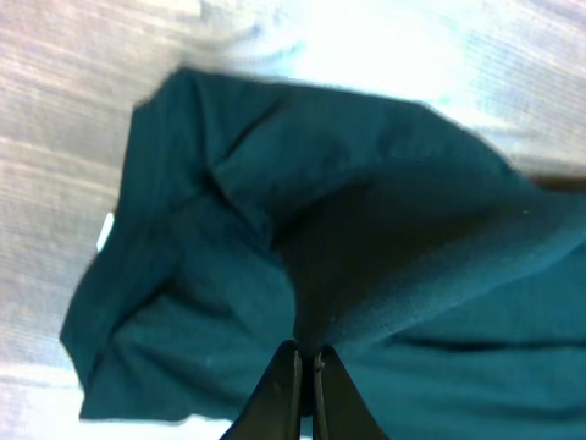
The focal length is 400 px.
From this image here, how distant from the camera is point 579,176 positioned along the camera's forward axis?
1.038 feet

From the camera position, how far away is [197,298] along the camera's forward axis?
0.28 m

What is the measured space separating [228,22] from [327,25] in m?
0.07

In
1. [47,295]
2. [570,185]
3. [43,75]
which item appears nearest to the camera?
[43,75]

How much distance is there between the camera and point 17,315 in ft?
0.96

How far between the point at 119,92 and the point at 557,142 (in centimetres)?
33.1

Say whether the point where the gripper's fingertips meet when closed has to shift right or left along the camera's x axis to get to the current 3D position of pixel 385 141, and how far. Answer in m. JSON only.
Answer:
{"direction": "right", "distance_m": 0.064}

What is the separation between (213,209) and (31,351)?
17.4cm

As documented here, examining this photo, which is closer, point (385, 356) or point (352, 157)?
point (352, 157)

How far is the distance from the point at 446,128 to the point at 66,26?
26.7 centimetres

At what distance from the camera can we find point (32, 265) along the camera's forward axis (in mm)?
286

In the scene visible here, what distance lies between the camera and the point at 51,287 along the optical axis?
0.29m

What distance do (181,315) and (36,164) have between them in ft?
0.47

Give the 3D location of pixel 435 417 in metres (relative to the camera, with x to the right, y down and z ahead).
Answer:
(0.123, 0.170, 0.335)

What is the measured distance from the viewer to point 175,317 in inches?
11.14

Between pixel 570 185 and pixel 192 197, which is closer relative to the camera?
pixel 192 197

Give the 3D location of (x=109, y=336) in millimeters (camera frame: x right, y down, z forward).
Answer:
(-130, 82, 284)

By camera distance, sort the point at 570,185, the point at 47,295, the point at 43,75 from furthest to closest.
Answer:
the point at 570,185
the point at 47,295
the point at 43,75

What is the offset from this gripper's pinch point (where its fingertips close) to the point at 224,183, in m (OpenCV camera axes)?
(-0.051, -0.059, 0.183)

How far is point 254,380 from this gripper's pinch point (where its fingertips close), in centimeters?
23.3

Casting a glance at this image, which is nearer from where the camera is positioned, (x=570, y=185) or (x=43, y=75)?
(x=43, y=75)

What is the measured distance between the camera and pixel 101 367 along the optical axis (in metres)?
0.28

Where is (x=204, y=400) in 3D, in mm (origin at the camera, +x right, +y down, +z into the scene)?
(-67, 138, 304)

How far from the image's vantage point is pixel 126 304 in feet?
0.93

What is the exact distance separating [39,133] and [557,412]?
48.2 cm

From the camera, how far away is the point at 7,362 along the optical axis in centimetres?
29.9

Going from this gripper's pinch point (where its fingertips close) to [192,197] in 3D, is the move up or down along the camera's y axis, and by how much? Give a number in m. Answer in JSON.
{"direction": "up", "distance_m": 0.050}
